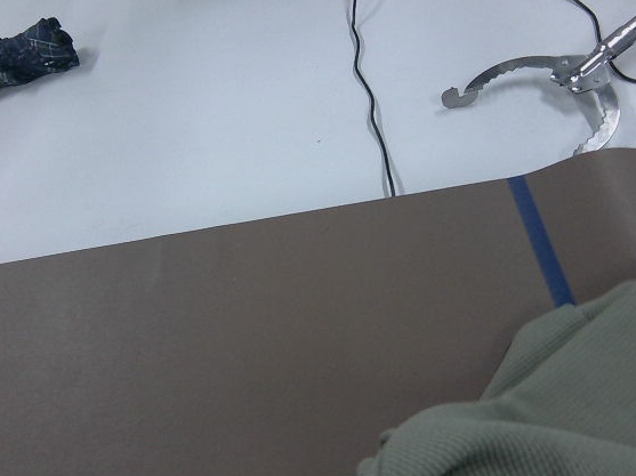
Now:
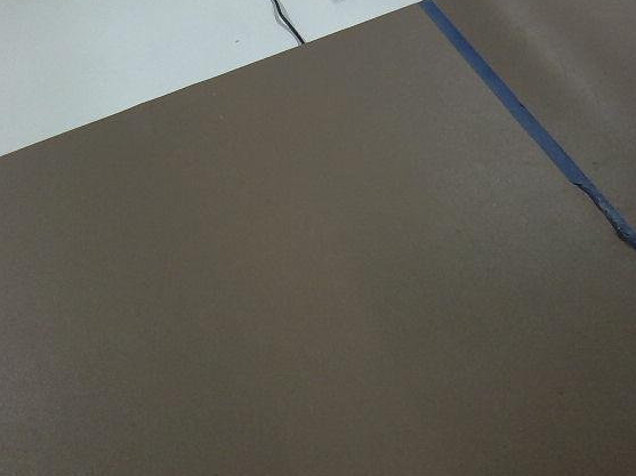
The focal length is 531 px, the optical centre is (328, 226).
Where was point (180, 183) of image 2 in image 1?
[163, 352]
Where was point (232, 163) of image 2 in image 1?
[223, 345]
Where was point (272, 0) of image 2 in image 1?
[369, 99]
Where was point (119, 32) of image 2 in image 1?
[209, 104]
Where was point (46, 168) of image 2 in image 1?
[50, 286]
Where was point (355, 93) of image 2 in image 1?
[390, 289]
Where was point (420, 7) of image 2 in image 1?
[507, 185]
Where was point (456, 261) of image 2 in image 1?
out of view
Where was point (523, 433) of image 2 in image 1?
out of view
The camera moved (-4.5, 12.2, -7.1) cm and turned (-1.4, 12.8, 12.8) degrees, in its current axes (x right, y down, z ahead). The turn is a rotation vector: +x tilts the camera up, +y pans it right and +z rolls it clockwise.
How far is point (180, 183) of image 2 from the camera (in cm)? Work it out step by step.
Match in image 1: (163, 352)
Lens distortion: small
Without the rotation = (163, 352) rotated by (1.4, -12.8, -12.8) degrees = (59, 400)
Parallax in y = 400 - 183 = 217 px
Pixels from centre = 400 - 226 = 174 px
Depth = (focal length * move down - pixels from centre * move ahead) / parallax = (531 * 12.2 - 174 * (-7.1)) / 217 = (6478.2 - (-1235.4)) / 217 = 7713.6 / 217 = 35.5 cm
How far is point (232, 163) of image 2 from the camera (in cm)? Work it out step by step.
Match in image 1: (223, 345)
Lens distortion: small
Without the rotation = (223, 345) rotated by (1.4, -12.8, -12.8) degrees = (124, 374)
Parallax in y = 374 - 163 = 211 px
Pixels from centre = 374 - 226 = 148 px
Depth = (focal length * move down - pixels from centre * move ahead) / parallax = (531 * 12.2 - 148 * (-7.1)) / 211 = (6478.2 - (-1050.8)) / 211 = 7529 / 211 = 35.7 cm
